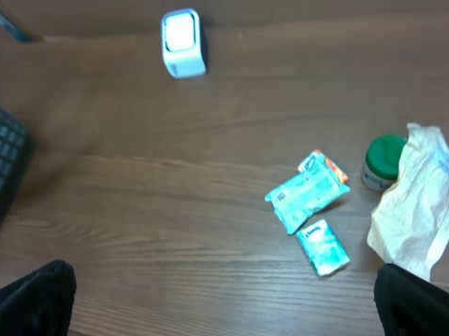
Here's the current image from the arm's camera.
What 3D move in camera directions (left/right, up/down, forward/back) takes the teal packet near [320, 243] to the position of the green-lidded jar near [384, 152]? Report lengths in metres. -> 0.087 meters right, 0.139 meters up and 0.026 meters back.
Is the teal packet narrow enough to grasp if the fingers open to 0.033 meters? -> No.
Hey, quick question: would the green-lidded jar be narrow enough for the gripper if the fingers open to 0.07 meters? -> Yes.
